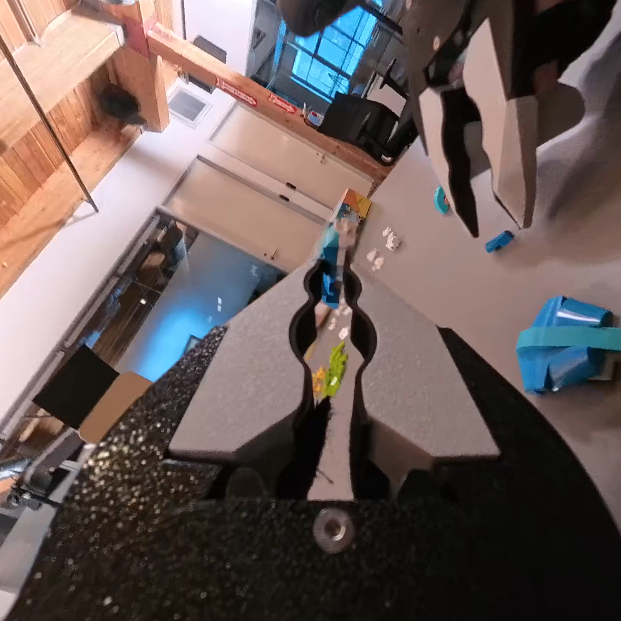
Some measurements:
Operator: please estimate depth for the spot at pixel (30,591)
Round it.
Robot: 2 inches, roughly.
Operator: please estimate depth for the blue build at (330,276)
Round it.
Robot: 6 inches, roughly.
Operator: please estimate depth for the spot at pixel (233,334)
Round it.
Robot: 4 inches, roughly.
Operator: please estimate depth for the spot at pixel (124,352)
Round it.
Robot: 150 inches, roughly.
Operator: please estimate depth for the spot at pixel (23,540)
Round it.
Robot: 127 inches, roughly.
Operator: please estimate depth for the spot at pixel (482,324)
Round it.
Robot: 8 inches, roughly.
